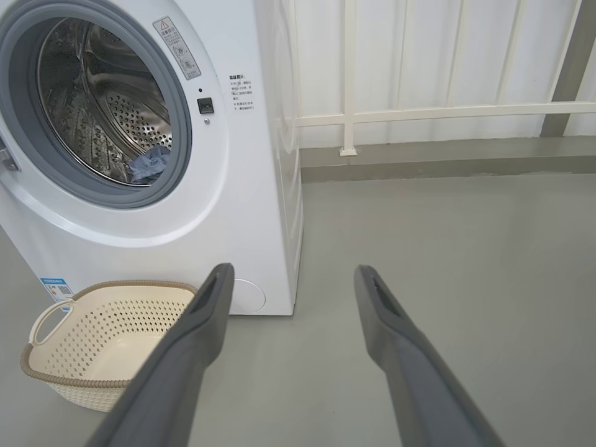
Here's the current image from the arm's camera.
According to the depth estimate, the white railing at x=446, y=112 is 1191 millimeters from the camera.
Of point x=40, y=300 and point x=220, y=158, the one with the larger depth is point x=40, y=300.
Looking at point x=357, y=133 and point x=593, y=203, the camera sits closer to point x=593, y=203.
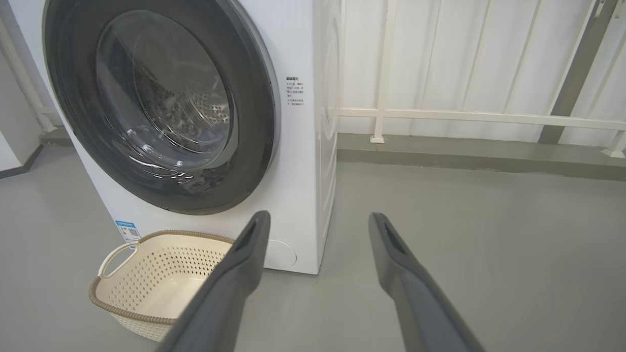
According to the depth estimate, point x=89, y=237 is 778 millimeters from the camera.
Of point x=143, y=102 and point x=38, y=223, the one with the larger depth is point x=38, y=223.
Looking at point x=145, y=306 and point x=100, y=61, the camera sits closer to point x=100, y=61.
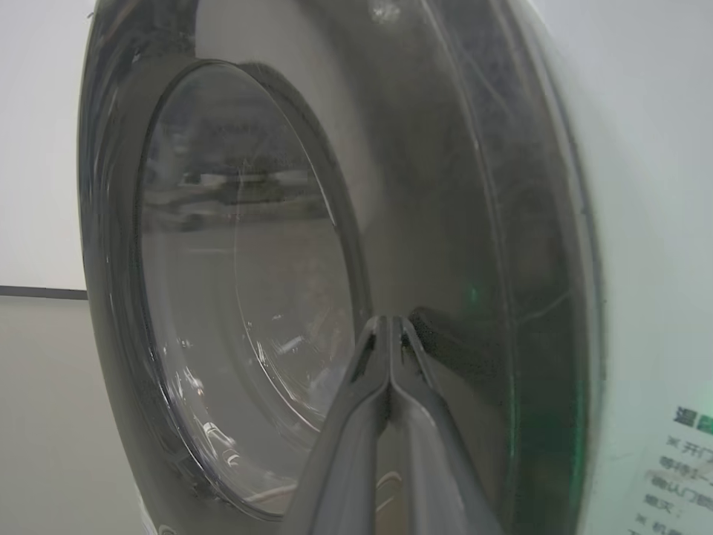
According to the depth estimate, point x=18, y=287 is 1340 millimeters from the camera.
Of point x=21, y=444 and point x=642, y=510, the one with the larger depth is point x=21, y=444.
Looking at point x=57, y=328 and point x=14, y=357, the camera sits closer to point x=14, y=357.
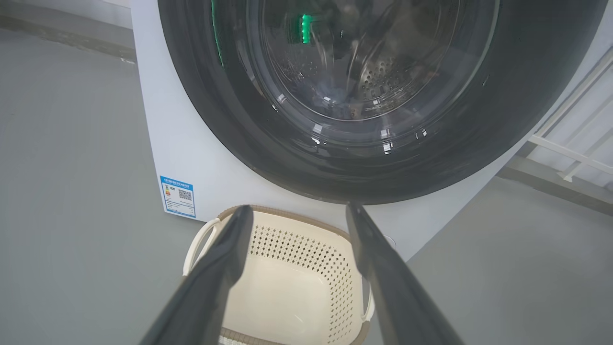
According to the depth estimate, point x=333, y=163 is 354 millimeters from the camera.
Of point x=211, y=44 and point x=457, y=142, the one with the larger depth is point x=457, y=142.
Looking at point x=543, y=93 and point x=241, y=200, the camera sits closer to point x=543, y=93.
